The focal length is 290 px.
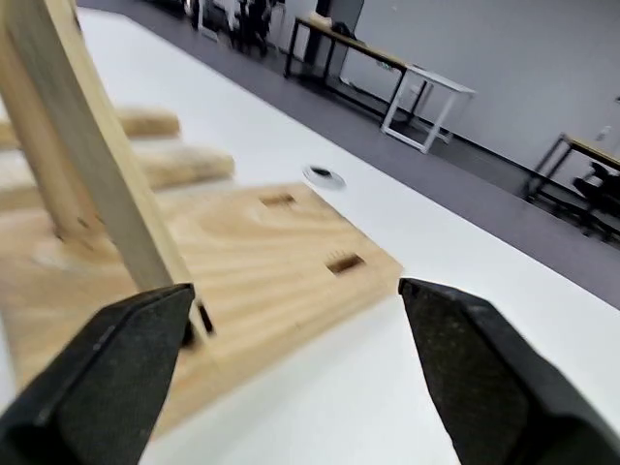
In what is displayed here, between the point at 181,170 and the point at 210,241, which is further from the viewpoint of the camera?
the point at 181,170

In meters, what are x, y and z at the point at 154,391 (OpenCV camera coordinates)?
(-0.039, 0.035, 0.076)

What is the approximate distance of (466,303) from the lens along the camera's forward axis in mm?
68

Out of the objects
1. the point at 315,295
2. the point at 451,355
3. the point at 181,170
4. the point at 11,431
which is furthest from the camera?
the point at 181,170

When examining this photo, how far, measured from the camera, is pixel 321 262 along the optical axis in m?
0.220

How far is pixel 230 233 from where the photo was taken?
21.5cm

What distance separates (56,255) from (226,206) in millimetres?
113

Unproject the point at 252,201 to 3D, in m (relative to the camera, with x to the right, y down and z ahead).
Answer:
(-0.046, -0.047, 0.254)

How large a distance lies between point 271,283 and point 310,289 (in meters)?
0.027

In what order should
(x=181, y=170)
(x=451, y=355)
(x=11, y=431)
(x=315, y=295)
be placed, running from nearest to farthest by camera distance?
(x=11, y=431)
(x=451, y=355)
(x=315, y=295)
(x=181, y=170)

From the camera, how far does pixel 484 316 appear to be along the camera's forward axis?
0.213ft

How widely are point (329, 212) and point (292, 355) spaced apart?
147 mm

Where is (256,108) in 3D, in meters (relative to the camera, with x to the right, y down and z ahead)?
(-0.086, -0.258, 0.512)

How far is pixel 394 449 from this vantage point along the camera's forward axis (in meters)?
0.159

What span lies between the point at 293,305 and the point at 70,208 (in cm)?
14.6

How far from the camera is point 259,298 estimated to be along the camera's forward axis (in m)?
0.180

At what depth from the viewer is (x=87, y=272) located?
0.171 meters

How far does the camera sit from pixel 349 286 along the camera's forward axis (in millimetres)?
211

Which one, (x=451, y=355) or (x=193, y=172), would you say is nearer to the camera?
(x=451, y=355)

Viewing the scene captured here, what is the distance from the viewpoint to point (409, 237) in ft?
1.134

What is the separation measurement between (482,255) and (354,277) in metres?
0.232

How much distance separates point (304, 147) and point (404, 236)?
0.213 meters

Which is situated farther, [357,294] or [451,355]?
[357,294]
